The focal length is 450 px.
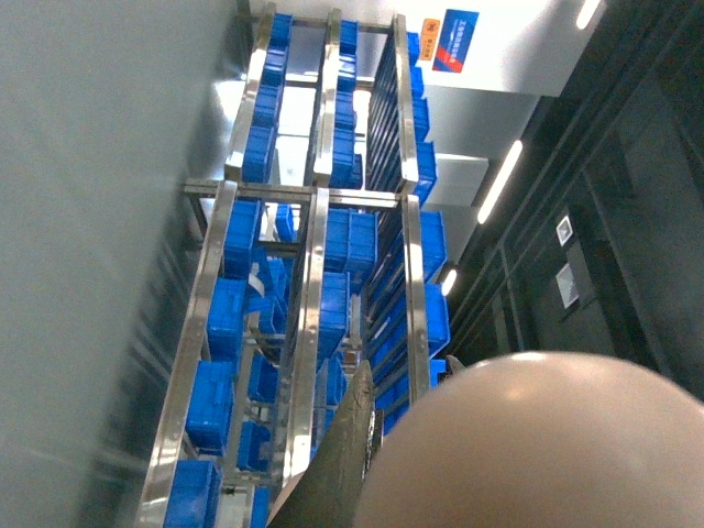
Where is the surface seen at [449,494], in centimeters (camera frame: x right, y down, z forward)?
(1.2, 3.2, 6.3)

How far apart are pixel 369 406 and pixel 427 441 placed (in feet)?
0.076

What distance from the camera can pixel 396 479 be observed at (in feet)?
0.229

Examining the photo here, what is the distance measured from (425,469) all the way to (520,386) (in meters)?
0.020

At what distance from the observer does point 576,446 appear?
0.061 meters

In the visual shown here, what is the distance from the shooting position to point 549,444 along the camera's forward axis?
0.062 meters

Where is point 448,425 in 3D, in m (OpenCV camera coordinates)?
(0.013, 0.024, 0.070)

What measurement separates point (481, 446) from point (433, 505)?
0.43 inches

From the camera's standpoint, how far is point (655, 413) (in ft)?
0.207

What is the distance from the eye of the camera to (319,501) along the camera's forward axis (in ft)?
0.243

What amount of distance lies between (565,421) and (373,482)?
32 millimetres

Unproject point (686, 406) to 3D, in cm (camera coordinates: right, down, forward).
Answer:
(4.9, 2.0, 6.6)

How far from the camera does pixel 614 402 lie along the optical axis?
6.5cm

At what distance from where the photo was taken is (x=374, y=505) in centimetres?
7.1

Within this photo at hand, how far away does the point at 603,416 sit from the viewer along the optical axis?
63 mm

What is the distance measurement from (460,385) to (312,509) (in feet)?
0.106

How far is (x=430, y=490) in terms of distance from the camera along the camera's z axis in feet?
0.212
